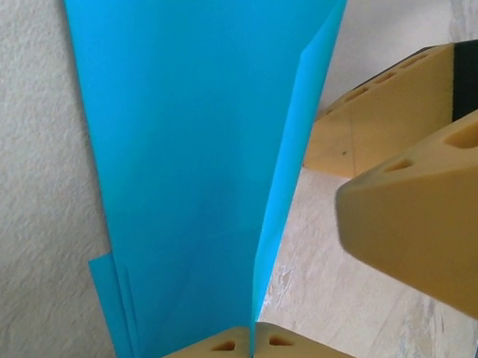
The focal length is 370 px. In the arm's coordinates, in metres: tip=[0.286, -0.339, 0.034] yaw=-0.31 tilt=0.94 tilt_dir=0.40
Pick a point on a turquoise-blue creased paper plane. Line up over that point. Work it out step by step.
Turquoise-blue creased paper plane: pixel (203, 73)
Spot straight below the gripper: (204, 328)
Gap right in the image ≈ -0.014 m
Gap up in the image ≈ 0.066 m
Image right, in the arm's axes = (cos(yaw), sin(yaw)) = (cos(-0.31), sin(-0.31)) = (0.952, -0.305)
Image up, in the arm's axes = (-sin(yaw), cos(yaw)) = (0.305, 0.952)
Move = gap right × image right + gap up × image up = -0.014 × (0.952, -0.305) + 0.066 × (0.305, 0.952) = (0.007, 0.067) m
Target = tip + move = (0.286, -0.339) + (0.007, 0.067) = (0.293, -0.272) m
Length of the move = √(0.007² + 0.067²) = 0.067 m
Lined up already (within 0.02 m)? 0.067 ≥ 0.02, so no
